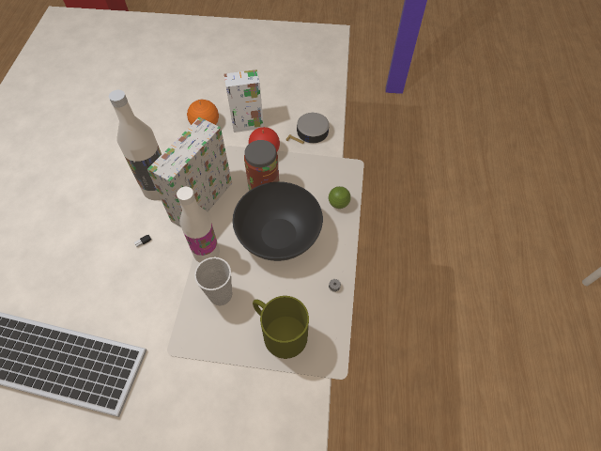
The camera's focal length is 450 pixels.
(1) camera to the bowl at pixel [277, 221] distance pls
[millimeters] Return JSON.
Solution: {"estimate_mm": 1067}
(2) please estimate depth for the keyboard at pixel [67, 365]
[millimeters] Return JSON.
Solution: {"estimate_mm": 881}
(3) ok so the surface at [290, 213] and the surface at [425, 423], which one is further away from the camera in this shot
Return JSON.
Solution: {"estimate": "surface at [425, 423]"}
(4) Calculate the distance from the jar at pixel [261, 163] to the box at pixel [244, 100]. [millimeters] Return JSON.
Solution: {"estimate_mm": 233}
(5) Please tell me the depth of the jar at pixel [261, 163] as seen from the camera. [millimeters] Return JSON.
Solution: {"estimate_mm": 987}
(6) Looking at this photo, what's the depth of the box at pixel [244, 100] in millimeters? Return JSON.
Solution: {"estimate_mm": 1127}
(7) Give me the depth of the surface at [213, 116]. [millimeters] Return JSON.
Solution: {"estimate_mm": 1174}
